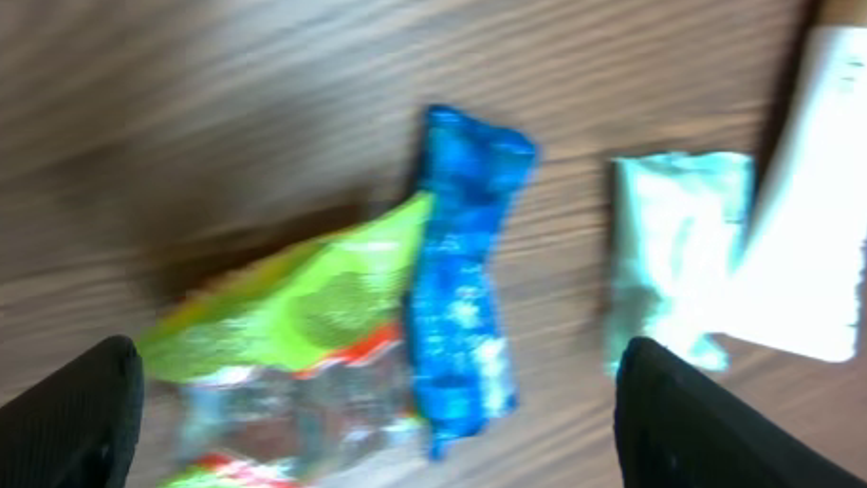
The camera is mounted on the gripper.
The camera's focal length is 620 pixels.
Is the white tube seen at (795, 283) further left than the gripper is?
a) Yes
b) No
b)
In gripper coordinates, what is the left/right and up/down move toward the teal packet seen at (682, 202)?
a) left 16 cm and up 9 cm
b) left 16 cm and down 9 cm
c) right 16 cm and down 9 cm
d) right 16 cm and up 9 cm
c)
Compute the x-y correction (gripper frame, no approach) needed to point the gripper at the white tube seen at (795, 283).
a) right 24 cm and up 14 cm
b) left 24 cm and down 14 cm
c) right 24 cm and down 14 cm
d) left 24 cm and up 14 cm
c)
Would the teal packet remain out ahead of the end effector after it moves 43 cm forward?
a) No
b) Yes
a)
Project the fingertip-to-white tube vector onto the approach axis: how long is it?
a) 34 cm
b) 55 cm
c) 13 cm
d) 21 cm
d)
